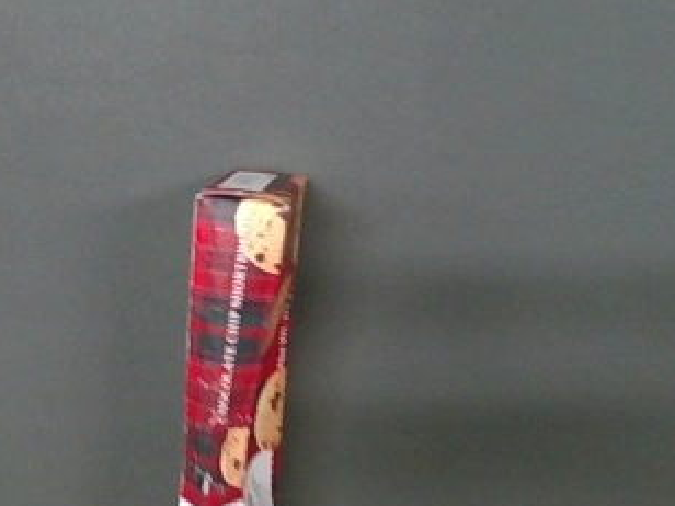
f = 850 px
Input: I'm checking: the point at (651, 452) further than 0.6 metres from the camera? Answer yes or no.
Output: no
Input: Estimate the distance from the camera to the point at (518, 489). In meters, please. Number only.
Output: 0.482
Input: How far is the point at (597, 237) from me, looking through this camera in meters? Number only.
Output: 0.456
Input: Report the point-to-point distance between the point at (332, 163) and the point at (325, 47). In meters, please. Number only.
Output: 0.058
Input: I need the actual distance from the point at (292, 64) to the point at (597, 237), not the on-screen one. In meters, please. Number only.
Output: 0.180
Input: How far is it from the point at (518, 489) over to the point at (651, 452) in meters? Number only.
Output: 0.074
Input: What distance separates the point at (367, 279) from the camera in meters? Number only.
Output: 0.456
Input: Looking at this photo, what's the depth of the point at (325, 47) in meters? Number only.
Output: 0.432
